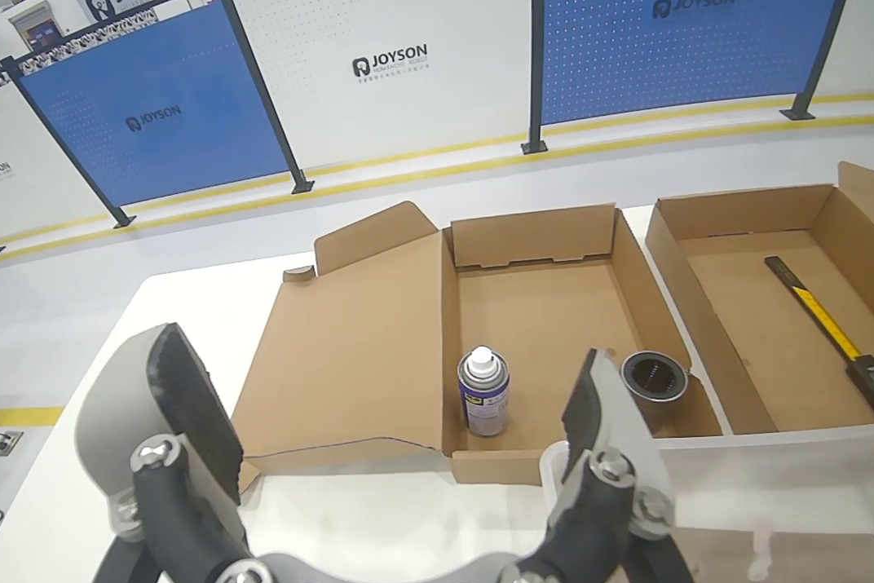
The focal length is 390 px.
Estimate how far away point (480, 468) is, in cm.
33.4
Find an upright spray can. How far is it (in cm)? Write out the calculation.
Location: (483, 400)
Opposite edges: (458, 391), (509, 391)
Apparent size = 509 − 458 = 51 px
Physical size ≈ 4.4 cm
Distance from the camera = focal length × physical size ÷ apparent size = 390 × 4.4 ÷ 51 = 33.6 cm
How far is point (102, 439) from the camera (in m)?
0.088
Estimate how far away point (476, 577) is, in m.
0.063
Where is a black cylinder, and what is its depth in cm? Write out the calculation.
Location: (655, 378)
Opposite edges: (638, 351), (673, 406)
Apparent size = √((673 − 638)² + (406 − 351)²) = 65 px
Physical size ≈ 5.2 cm
Distance from the camera = focal length × physical size ÷ apparent size = 390 × 5.2 ÷ 65 = 31.2 cm
